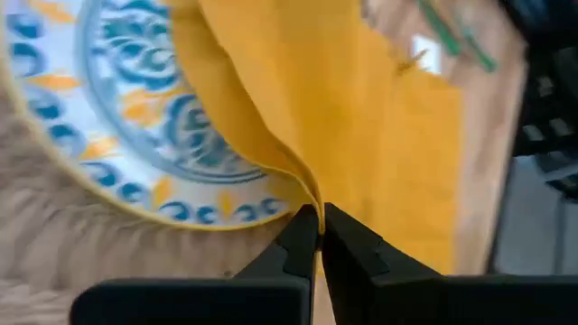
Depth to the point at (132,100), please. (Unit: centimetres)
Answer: Approximately 15.6 centimetres.
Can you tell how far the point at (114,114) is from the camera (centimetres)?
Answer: 15.1 centimetres or so.
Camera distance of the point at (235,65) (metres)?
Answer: Looks like 0.175 metres.
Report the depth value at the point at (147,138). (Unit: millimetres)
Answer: It's about 157 millimetres away.
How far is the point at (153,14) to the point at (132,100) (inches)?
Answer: Around 2.2 inches.
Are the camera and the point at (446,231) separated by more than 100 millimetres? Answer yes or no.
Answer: Yes
